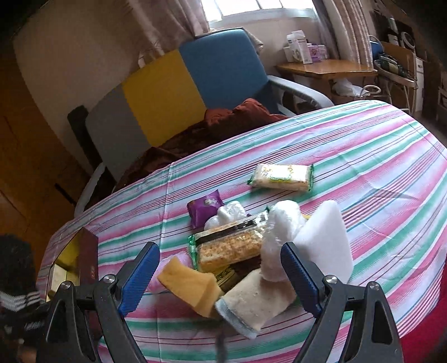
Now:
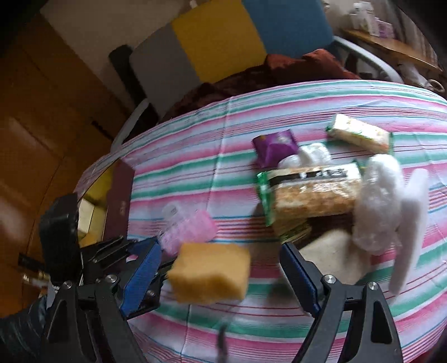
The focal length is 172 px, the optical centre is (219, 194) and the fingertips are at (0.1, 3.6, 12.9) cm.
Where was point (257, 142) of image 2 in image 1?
[190, 206]
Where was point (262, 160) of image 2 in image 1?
[194, 222]
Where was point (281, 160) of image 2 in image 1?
[206, 221]
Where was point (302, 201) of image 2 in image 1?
[219, 253]
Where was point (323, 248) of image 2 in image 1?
[247, 288]
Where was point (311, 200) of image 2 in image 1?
[227, 251]
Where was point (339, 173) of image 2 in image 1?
[250, 223]
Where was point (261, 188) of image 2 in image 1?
[191, 248]
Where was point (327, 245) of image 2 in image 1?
[250, 284]
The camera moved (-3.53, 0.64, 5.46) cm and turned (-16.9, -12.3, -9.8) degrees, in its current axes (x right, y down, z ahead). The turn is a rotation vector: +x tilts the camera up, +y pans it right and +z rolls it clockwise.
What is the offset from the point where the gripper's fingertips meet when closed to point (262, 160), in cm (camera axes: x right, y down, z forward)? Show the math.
In image 1: (194, 222)
Lens distortion: too large to triangulate
Depth ≈ 20.9 cm
Right of the camera ≈ 5.4 cm
Down from the camera ≈ -4.4 cm
Offset = (right, down, depth) - fingertips = (5.4, -4.4, 20.9) - (0.1, 3.6, 12.9) = (5.3, -8.0, 8.0) cm
Would closing now pinch that exact spot? no
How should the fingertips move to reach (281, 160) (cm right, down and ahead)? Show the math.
In image 1: (206, 221)
Lens distortion: too large to triangulate
Depth ≈ 18.3 cm
Right of the camera ≈ 7.0 cm
Down from the camera ≈ -3.9 cm
Offset = (right, down, depth) - fingertips = (7.0, -3.9, 18.3) - (0.1, 3.6, 12.9) = (6.9, -7.5, 5.4) cm
Would closing now pinch that exact spot? no
